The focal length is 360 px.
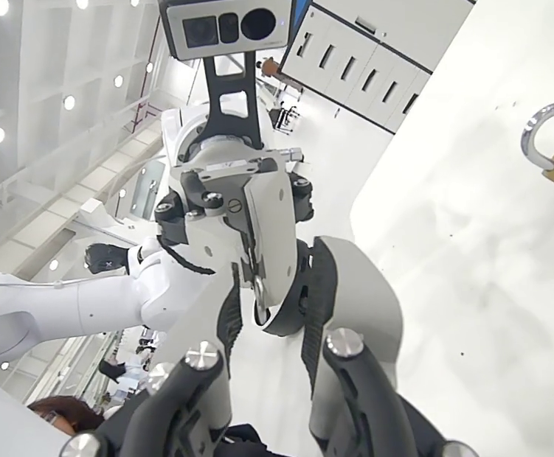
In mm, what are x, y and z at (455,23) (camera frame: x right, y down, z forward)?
(959, -1093, 1983)

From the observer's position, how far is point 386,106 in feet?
7.300

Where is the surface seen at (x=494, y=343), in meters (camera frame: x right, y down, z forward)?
(0.155, 0.081, 0.244)

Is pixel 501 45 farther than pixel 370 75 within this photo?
No

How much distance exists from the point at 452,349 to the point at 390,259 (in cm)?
16.9

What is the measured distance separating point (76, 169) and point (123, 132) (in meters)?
1.164

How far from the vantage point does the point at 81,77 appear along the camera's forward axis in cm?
464.1

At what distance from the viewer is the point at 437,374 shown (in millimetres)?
281

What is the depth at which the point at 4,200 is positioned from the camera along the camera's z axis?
4.055 meters

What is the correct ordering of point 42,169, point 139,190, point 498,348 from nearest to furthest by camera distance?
point 498,348 → point 42,169 → point 139,190

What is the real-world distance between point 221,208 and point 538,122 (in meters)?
0.189

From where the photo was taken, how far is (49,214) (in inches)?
190.13

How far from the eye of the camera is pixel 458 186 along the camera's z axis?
36.5 centimetres

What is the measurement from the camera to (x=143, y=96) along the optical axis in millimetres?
6037

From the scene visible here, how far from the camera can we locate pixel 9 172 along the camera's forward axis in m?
4.044

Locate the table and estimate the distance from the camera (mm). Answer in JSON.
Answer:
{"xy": [552, 351], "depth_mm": 204}

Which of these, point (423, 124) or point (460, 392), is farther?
point (423, 124)

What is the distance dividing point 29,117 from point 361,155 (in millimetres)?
3851
